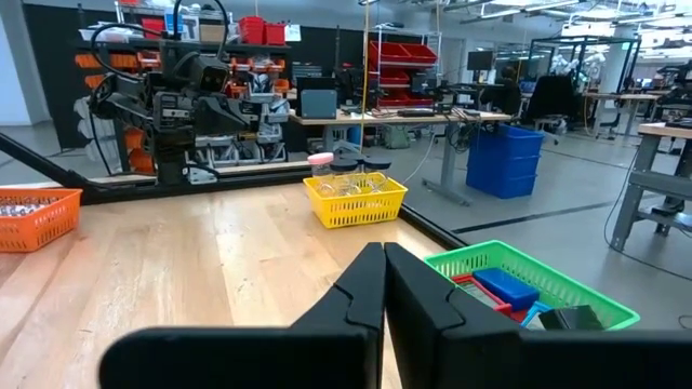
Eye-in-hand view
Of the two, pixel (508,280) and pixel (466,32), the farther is pixel (466,32).
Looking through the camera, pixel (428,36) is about 3.845 m away.
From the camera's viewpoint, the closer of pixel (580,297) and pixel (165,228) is pixel (580,297).
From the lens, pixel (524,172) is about 2.924 m away.
